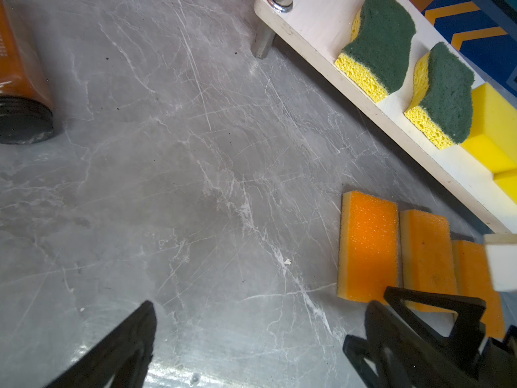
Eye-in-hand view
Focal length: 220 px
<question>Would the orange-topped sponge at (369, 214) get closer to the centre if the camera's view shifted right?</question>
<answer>yes</answer>
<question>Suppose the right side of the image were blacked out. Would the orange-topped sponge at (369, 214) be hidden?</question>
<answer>yes</answer>
